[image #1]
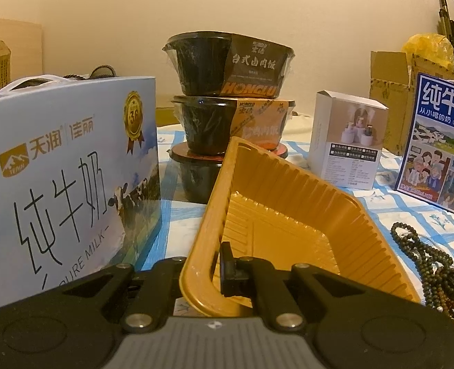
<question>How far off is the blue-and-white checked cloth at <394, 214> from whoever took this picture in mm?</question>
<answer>406</answer>
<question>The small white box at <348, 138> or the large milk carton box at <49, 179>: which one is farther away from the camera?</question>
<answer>small white box</answer>
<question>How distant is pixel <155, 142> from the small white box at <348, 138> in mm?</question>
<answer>374</answer>
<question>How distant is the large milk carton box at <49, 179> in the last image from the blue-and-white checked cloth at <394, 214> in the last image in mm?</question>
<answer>507</answer>
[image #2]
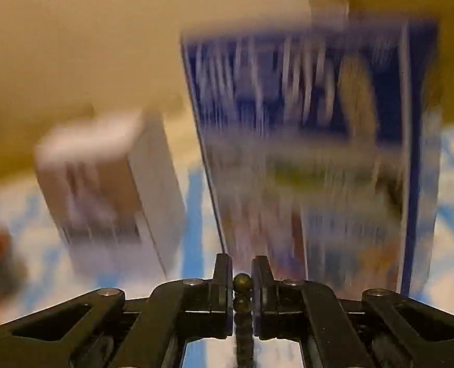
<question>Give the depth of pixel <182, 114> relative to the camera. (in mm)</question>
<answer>1149</answer>
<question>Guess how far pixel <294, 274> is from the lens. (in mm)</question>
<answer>397</answer>
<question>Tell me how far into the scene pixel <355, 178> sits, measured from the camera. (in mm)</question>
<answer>302</answer>
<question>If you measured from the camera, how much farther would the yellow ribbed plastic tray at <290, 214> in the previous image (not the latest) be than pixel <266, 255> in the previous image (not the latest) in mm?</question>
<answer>103</answer>
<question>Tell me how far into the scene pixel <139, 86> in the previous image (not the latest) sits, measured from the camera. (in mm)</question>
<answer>229</answer>
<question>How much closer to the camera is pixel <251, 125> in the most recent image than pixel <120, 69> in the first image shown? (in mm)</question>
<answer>733</answer>
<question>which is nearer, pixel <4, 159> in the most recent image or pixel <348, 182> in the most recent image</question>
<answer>pixel <348, 182> in the most recent image</answer>
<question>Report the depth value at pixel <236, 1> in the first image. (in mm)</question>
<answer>1009</answer>
